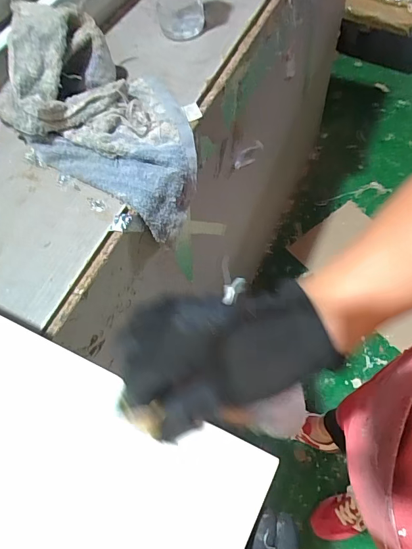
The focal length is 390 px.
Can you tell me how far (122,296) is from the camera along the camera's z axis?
1.638ft

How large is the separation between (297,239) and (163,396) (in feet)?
3.752

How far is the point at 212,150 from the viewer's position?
610 millimetres

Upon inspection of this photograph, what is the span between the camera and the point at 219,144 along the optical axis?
2.055 feet

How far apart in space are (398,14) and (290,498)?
1601 millimetres

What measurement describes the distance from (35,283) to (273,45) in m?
0.577

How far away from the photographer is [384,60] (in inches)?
69.09

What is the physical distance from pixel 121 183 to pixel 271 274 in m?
0.808

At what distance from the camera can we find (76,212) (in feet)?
1.574

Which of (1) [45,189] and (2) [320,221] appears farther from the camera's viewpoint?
(2) [320,221]

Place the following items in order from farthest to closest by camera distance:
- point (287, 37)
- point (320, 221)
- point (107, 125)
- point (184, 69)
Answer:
point (320, 221) > point (287, 37) > point (184, 69) > point (107, 125)

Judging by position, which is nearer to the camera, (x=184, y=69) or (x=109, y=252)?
(x=109, y=252)

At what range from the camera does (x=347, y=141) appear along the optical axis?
4.773 feet

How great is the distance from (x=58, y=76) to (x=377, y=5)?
136.7 cm

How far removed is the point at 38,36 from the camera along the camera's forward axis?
20.07 inches

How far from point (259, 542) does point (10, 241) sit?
400 mm

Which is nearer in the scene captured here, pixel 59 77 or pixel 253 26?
pixel 59 77

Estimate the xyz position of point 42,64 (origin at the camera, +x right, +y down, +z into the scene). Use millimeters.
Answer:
(-198, -254, 512)

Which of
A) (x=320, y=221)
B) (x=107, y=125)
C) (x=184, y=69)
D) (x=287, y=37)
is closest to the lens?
(x=107, y=125)

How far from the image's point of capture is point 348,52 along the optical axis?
5.489 feet

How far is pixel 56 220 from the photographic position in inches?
18.77

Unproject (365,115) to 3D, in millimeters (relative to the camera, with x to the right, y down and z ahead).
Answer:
(614, -606, 1510)

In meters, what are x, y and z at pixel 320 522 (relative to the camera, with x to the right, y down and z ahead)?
(0.285, 0.613, 0.920)
